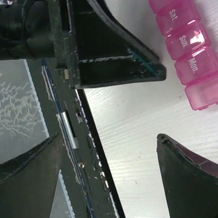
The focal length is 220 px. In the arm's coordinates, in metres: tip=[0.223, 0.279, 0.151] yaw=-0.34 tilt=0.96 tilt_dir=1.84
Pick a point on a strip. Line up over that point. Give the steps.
Strip: pixel (189, 50)
Where the gripper would land: (188, 113)
Error right in the image ≈ 0.007 m
Error up in the image ≈ 0.067 m
Image right, in the arm's axes = (cos(yaw), sin(yaw)) = (cos(-0.34), sin(-0.34)) = (0.943, -0.333)
Image up, in the arm's axes = (-sin(yaw), cos(yaw)) = (0.333, 0.943)
Move = error right × image right + error up × image up = 0.007 × (0.943, -0.333) + 0.067 × (0.333, 0.943) = (0.029, 0.061) m
New position = tip + move = (0.223, 0.279) + (0.029, 0.061) = (0.252, 0.340) m
Distance to move = √(0.029² + 0.061²) = 0.068 m
Lined up before moving (within 0.02 m)? 0.068 ≥ 0.02, so no
